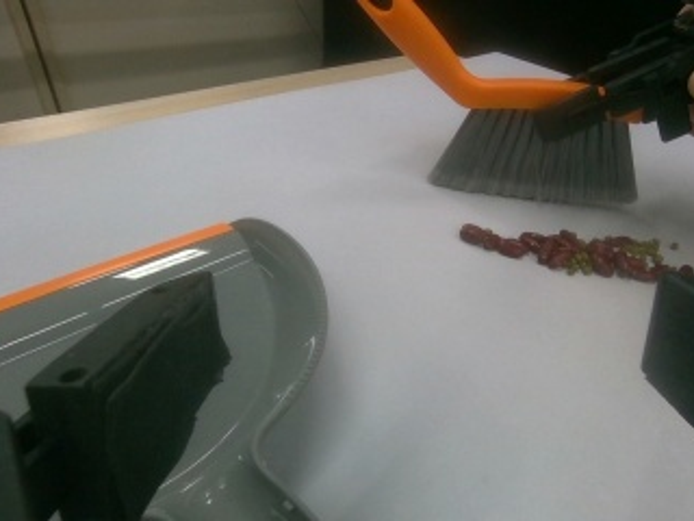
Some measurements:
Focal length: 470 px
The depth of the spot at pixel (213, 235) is 26.2 cm.
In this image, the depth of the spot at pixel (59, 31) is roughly 125.2 cm.
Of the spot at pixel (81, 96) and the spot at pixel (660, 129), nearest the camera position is the spot at pixel (660, 129).
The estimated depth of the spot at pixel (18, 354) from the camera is 19.7 cm.
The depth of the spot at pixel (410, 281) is 24.9 cm.
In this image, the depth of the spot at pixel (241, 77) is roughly 161.7 cm.
